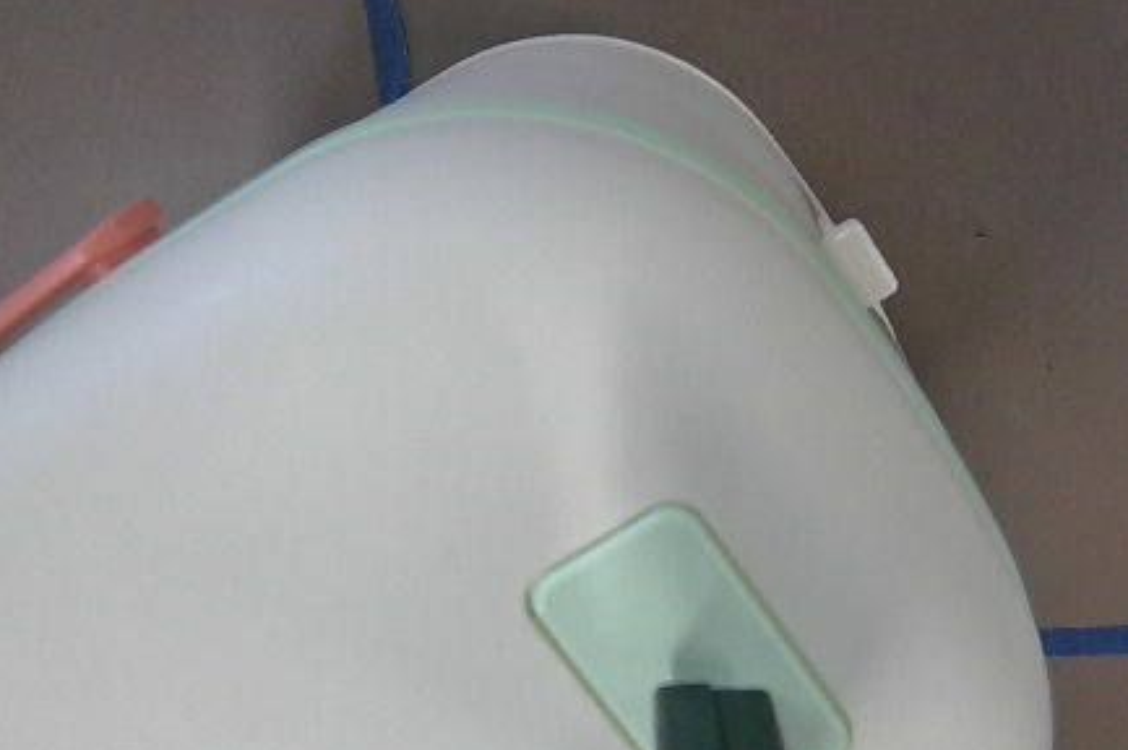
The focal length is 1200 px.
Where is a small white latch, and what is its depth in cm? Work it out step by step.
Pixel: (868, 266)
Opposite edges: (836, 226), (884, 297)
Size in pixels = sqrt((884 - 836)**2 + (297 - 226)**2) = 86 px
Physical size ~ 1.8 cm
Distance from the camera = focal length * physical size / size in pixels = 1200 * 1.8 / 86 = 25.1 cm
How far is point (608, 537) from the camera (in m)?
0.15
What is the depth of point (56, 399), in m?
0.15
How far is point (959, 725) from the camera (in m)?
0.17
